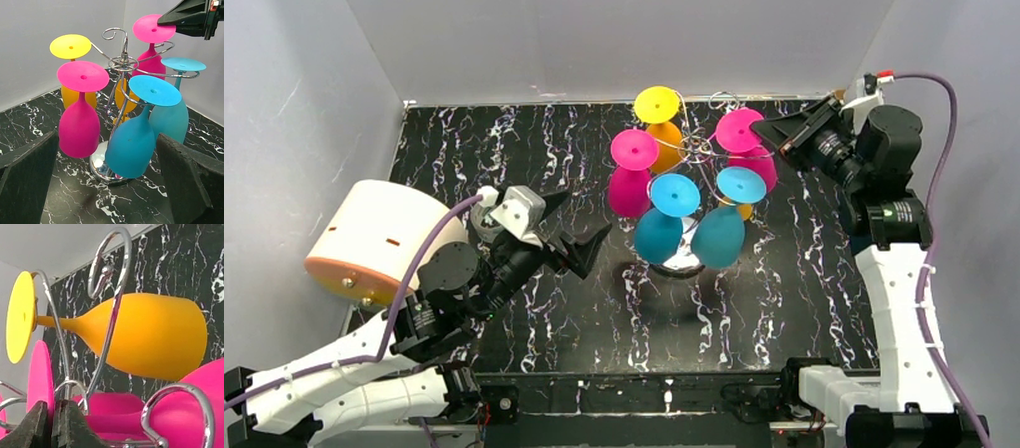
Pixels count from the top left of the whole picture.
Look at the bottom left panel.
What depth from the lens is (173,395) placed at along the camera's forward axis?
181 mm

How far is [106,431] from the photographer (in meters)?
0.17

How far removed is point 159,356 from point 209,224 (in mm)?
391

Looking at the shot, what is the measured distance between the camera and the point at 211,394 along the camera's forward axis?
0.18 m

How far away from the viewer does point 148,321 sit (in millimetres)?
324

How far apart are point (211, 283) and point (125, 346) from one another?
0.33m

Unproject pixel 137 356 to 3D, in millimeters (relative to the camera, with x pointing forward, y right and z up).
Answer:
(327, 22, -18)

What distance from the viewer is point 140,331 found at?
321 mm

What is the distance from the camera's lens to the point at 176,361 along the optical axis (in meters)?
0.34

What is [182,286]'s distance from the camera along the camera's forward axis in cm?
65.1

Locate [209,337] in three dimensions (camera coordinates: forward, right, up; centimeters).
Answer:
(57.5, 14.7, -0.2)

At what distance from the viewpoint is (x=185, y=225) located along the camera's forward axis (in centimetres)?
69.0

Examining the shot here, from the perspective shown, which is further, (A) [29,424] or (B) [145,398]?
(B) [145,398]

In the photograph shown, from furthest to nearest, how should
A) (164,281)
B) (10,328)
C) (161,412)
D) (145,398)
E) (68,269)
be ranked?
(68,269), (164,281), (145,398), (10,328), (161,412)

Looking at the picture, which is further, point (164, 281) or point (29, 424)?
point (164, 281)

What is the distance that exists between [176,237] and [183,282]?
0.10 meters

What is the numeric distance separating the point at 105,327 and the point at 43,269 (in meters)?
0.75
